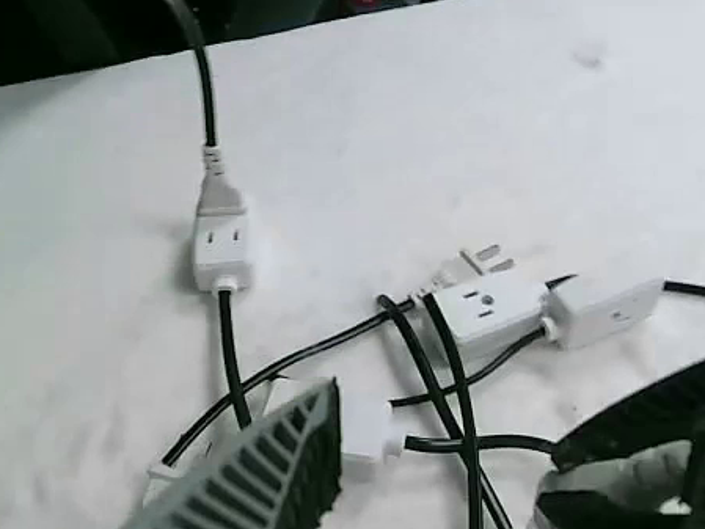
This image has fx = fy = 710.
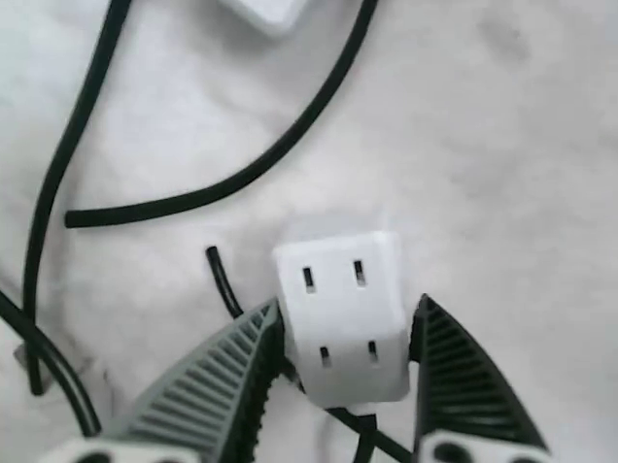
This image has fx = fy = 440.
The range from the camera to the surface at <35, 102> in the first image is 45 cm.
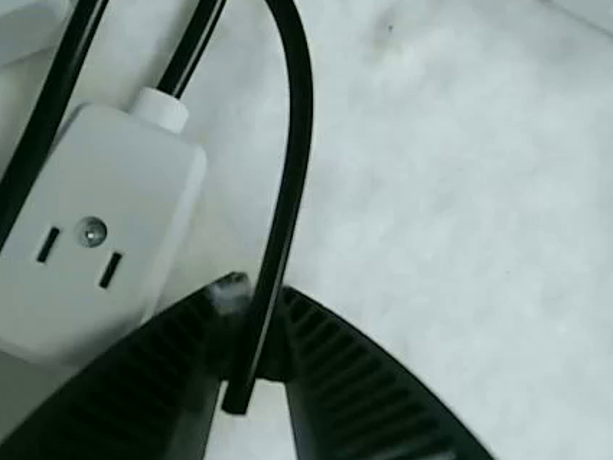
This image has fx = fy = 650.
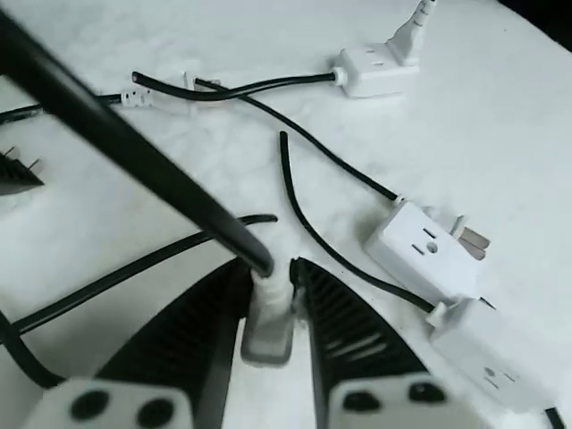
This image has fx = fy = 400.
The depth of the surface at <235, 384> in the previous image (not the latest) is 12 cm.
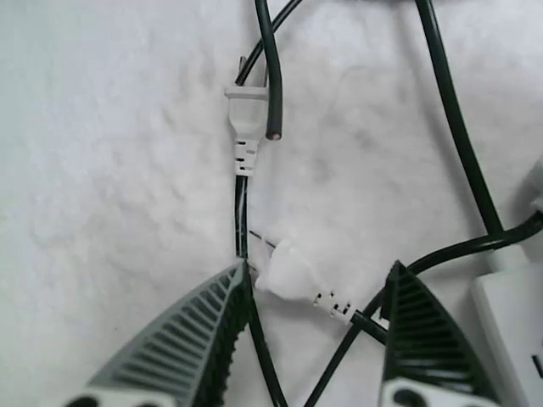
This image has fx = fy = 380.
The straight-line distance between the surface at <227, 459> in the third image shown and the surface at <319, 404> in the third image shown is 5 cm.
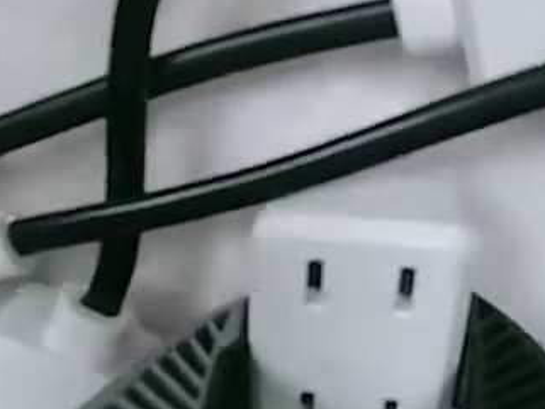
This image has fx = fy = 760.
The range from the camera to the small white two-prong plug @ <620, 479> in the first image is 15 cm.
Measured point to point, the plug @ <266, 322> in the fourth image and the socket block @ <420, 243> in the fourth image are 9 cm apart.
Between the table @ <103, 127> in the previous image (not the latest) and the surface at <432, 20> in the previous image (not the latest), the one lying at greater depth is the table @ <103, 127> in the previous image (not the latest).
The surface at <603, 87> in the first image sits 45 cm from the camera.
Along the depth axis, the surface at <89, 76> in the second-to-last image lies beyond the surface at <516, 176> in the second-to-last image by 7 cm.
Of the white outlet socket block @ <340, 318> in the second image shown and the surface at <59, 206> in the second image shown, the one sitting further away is the surface at <59, 206> in the second image shown.
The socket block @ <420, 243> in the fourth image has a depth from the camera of 18 cm.
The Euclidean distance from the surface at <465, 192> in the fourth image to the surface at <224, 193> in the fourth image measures 13 cm.
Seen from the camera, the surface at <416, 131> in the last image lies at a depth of 10 cm.
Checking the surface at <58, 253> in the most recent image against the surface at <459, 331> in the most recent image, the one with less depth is the surface at <459, 331> in the most recent image.
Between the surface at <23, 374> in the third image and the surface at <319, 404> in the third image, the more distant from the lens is the surface at <23, 374> in the third image.
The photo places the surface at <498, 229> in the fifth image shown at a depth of 13 cm.
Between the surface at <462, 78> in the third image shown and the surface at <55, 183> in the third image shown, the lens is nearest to the surface at <55, 183> in the third image shown.
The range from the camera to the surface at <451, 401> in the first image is 30 cm.
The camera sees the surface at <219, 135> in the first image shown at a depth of 43 cm.
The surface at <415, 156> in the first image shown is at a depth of 41 cm.
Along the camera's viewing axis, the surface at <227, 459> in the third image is 13 cm out.
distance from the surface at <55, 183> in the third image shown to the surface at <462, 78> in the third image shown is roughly 9 cm
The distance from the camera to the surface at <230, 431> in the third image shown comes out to 13 cm.
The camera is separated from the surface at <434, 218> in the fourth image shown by 21 cm.
